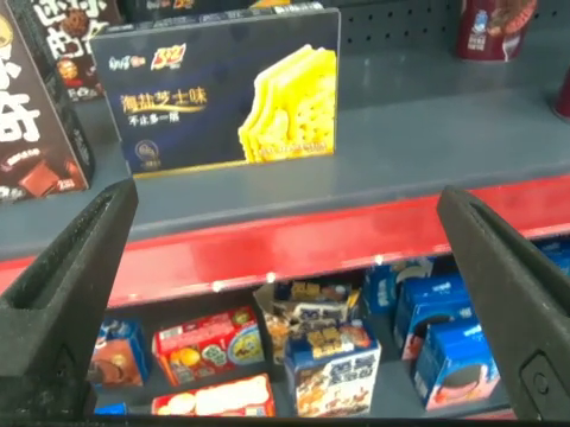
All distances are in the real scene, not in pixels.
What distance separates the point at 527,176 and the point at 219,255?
0.226 meters

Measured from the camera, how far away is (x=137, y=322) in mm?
559

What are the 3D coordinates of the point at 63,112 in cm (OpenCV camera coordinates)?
(-15.7, -7.2, 26.5)

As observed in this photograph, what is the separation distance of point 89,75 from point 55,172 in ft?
0.587

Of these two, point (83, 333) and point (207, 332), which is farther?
point (207, 332)

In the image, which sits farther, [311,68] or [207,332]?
[207,332]

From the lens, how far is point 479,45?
0.450 metres

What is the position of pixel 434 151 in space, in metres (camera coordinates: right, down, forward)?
(0.117, -0.049, 0.316)

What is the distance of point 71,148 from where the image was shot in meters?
0.270

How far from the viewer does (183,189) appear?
0.286m

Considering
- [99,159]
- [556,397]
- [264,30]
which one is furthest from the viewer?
[99,159]

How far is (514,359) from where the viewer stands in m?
0.092

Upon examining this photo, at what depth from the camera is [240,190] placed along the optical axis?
0.925 feet

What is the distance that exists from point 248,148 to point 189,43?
0.286ft

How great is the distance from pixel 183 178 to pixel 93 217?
201 millimetres

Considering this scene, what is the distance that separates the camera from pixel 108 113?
0.391m

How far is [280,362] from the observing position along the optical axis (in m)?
0.602

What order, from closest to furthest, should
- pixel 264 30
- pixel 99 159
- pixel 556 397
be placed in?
pixel 556 397, pixel 264 30, pixel 99 159

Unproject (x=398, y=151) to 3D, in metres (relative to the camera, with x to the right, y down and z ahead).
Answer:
(0.090, -0.050, 0.318)

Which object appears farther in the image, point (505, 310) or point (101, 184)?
point (101, 184)

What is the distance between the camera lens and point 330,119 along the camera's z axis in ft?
0.983

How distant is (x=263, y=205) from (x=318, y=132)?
0.080 meters

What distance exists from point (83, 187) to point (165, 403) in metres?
0.326
